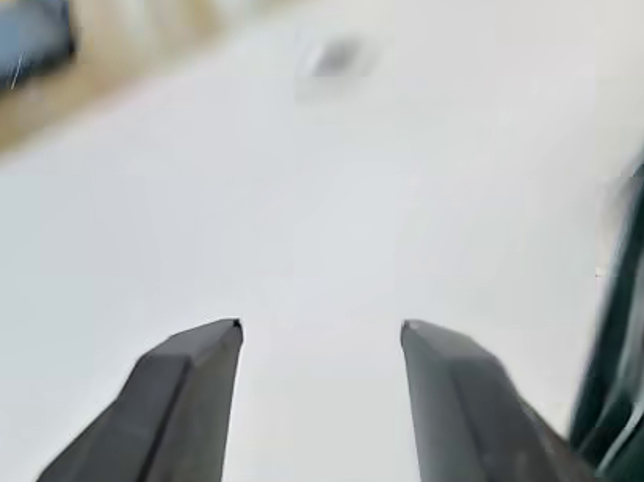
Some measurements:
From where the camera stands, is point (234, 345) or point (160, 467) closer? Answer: point (160, 467)
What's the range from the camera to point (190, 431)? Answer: 67 mm
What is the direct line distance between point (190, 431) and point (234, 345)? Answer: 25 mm
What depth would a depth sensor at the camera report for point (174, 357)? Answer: 72 mm
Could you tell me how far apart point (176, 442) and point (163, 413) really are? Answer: 4 mm
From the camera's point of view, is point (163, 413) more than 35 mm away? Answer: yes
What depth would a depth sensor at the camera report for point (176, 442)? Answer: 62 mm
